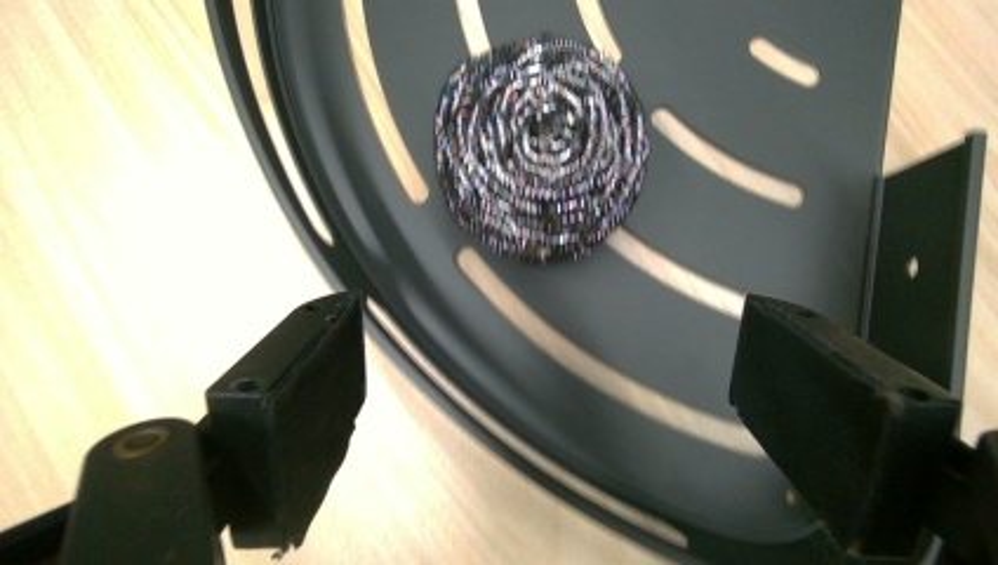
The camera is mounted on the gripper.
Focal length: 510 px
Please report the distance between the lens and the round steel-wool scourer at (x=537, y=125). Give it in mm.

Close to 135 millimetres.

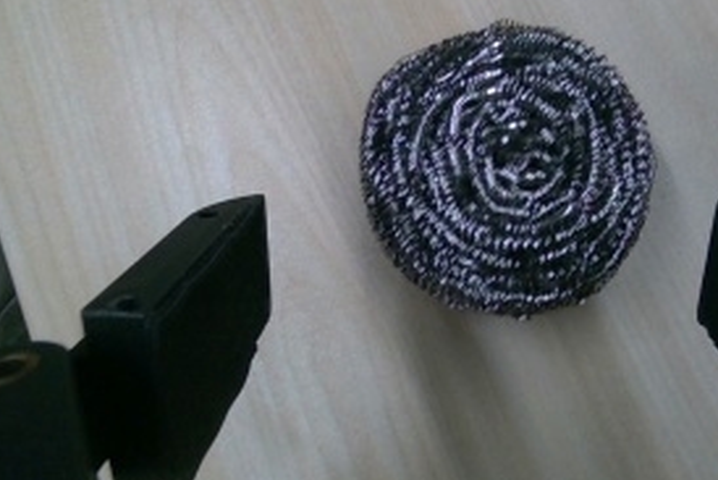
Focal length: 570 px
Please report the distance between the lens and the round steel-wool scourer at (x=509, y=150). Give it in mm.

Close to 108 millimetres.

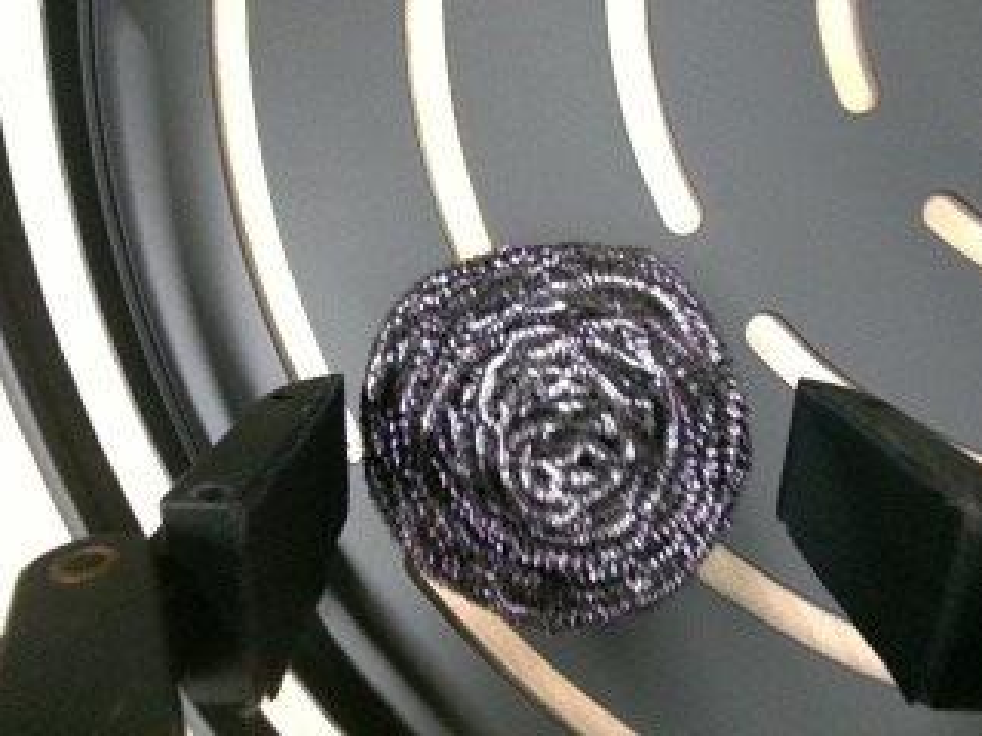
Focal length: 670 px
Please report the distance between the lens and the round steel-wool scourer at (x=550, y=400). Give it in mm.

Close to 87 millimetres.

